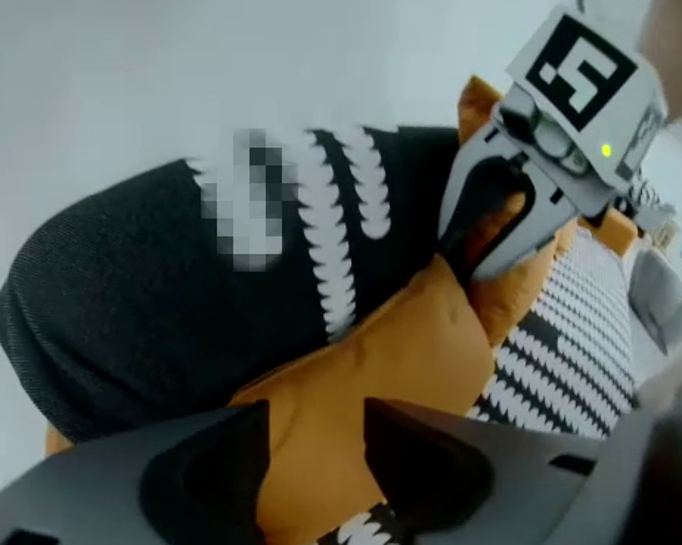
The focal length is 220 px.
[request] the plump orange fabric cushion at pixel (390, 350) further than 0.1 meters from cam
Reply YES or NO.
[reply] YES
